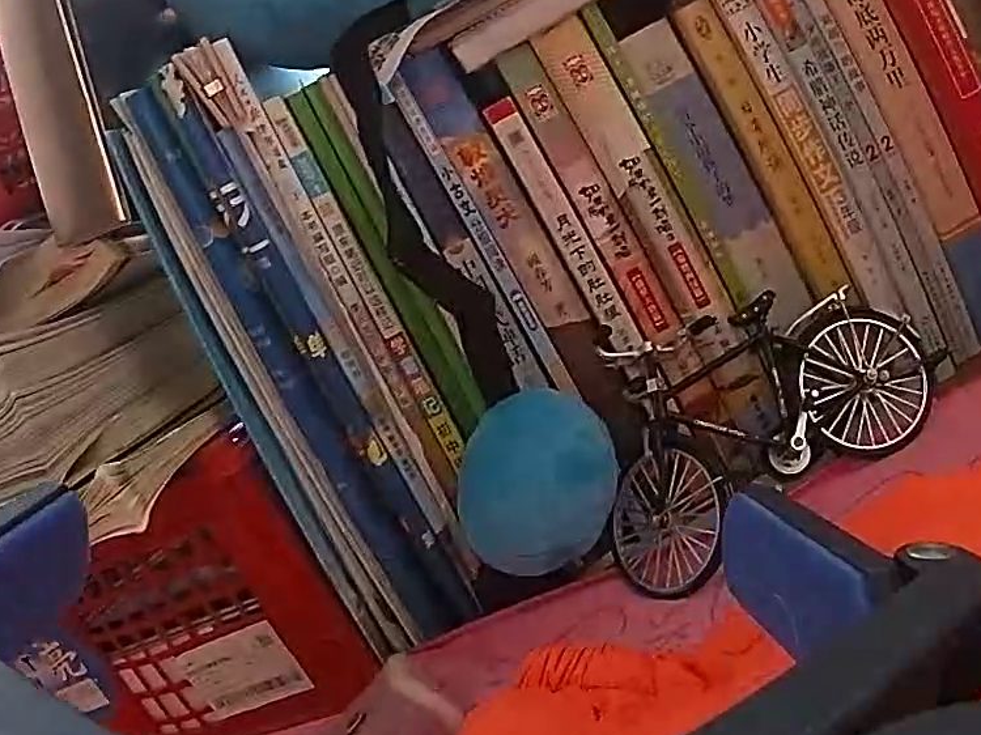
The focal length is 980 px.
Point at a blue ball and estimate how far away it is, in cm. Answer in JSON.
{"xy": [538, 479], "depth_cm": 37.6}
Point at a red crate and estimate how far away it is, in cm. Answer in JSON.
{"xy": [204, 590], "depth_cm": 43.0}
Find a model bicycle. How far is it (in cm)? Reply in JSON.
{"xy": [780, 420], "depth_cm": 40.9}
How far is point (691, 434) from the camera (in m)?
0.383
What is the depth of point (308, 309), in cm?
41.0
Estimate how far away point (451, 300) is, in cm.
39.9
